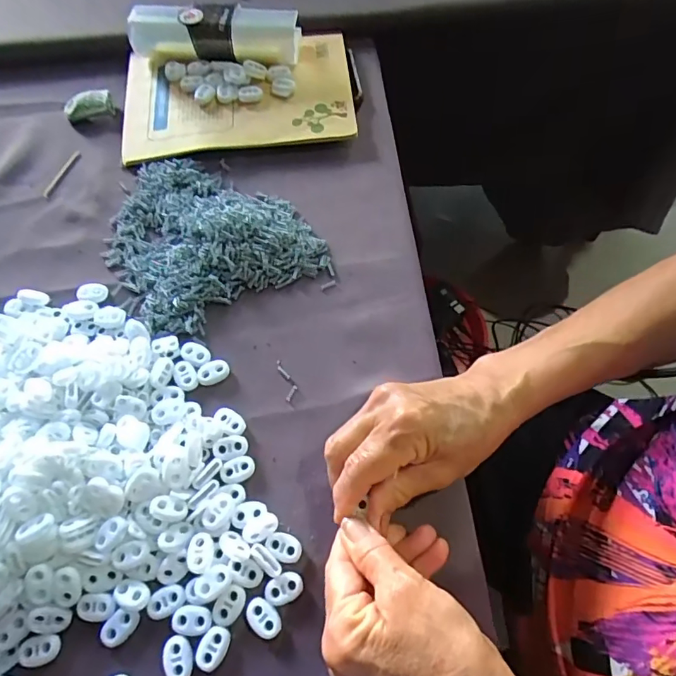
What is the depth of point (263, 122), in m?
0.442
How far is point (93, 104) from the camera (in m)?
0.439
